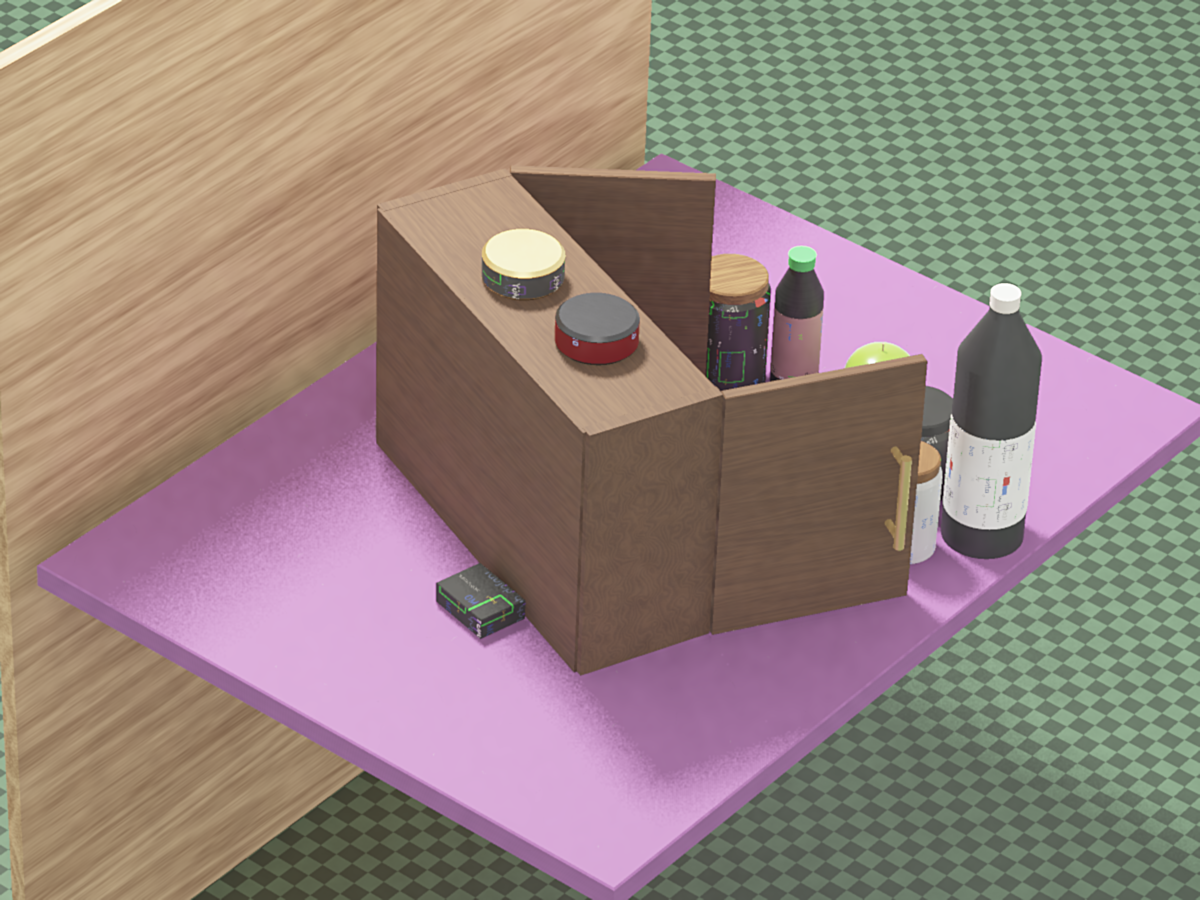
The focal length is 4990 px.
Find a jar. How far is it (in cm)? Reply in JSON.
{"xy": [738, 322], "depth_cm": 537.5}
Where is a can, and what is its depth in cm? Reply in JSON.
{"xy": [597, 328], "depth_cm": 496.5}
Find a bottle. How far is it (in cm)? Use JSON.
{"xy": [992, 432], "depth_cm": 513.8}
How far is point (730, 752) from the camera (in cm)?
497.1
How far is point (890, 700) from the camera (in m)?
6.074
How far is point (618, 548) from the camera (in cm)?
498.6
